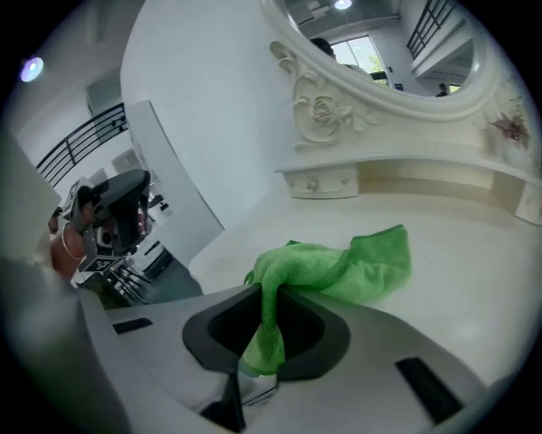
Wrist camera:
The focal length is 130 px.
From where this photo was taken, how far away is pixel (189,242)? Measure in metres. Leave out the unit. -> 1.146
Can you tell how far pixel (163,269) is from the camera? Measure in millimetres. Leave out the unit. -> 1688
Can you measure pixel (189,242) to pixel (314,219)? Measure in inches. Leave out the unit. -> 51.3
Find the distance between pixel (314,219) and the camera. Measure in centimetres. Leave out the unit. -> 24.2
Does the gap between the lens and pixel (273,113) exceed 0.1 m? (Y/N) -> Y
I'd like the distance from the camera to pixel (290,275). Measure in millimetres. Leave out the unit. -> 100
